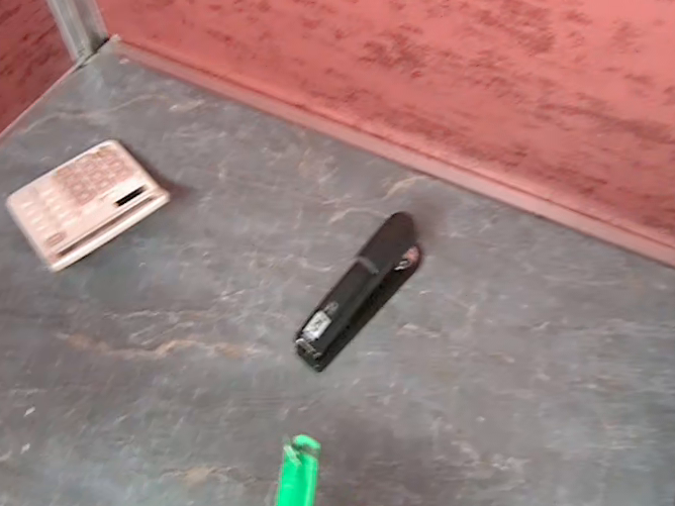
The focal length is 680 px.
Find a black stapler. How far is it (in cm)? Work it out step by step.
Position in the image: (385, 264)
Edge pixels: (304, 359), (415, 227)
Size in the image = √((415 − 304)² + (359 − 227)²) = 172 px
Actual size ≈ 14.6 cm
Depth = focal length × actual size / size in the image = 680 × 14.6 / 172 = 57.7 cm
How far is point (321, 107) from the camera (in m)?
0.797
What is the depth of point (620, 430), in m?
0.572
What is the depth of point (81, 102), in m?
0.795
